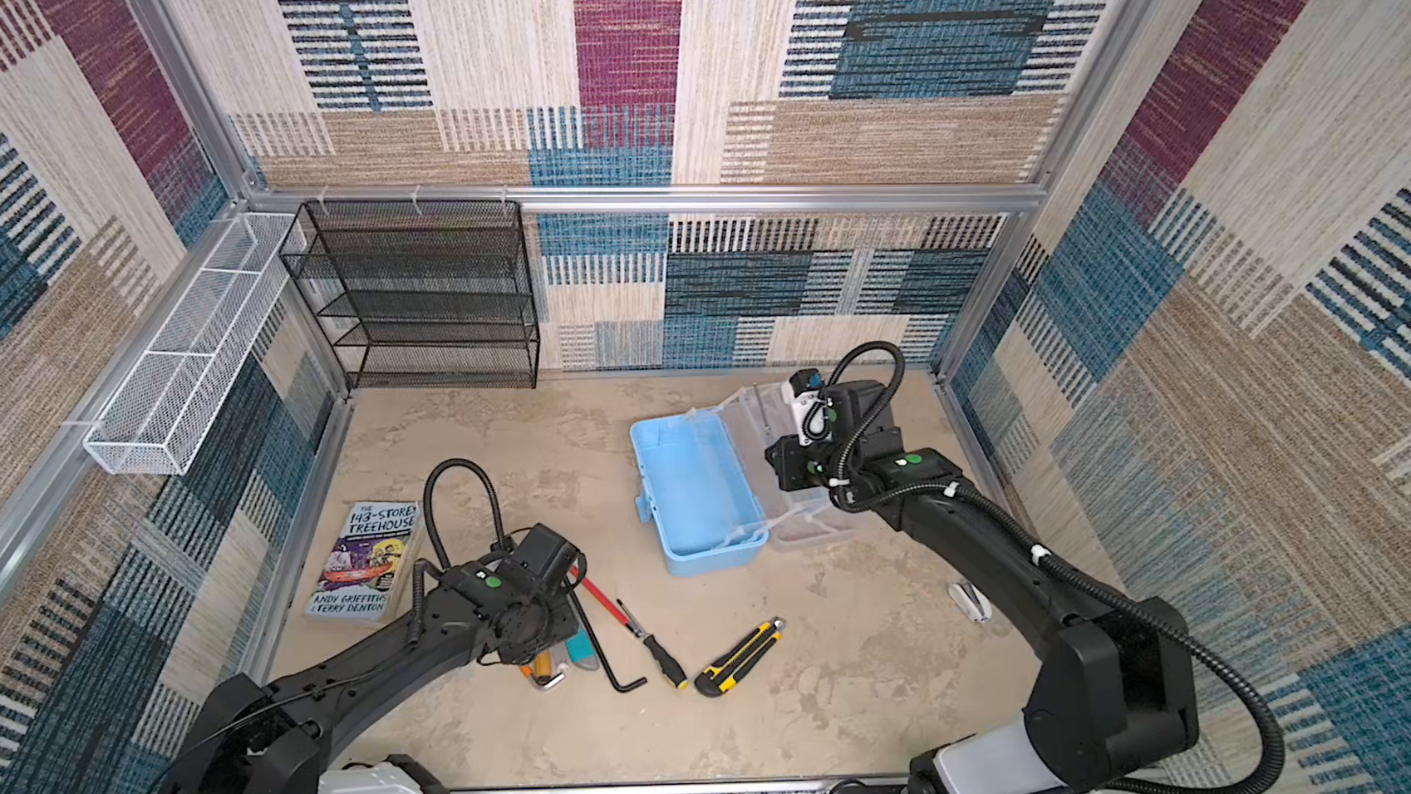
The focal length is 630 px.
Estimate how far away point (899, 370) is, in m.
0.671
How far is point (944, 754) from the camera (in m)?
0.648
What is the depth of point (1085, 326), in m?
0.898
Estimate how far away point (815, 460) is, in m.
0.750
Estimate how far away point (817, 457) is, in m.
0.749
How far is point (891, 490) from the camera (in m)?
0.614
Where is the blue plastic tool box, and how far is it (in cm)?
(703, 510), 105.0 cm
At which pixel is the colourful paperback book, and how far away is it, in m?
(369, 557), 0.965 m
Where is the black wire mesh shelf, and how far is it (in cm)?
(453, 308), 116.2 cm
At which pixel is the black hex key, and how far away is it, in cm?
(620, 686), 85.6 cm
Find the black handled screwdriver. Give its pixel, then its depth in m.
(672, 670), 0.852 m
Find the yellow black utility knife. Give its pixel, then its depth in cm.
(722, 673), 85.6 cm
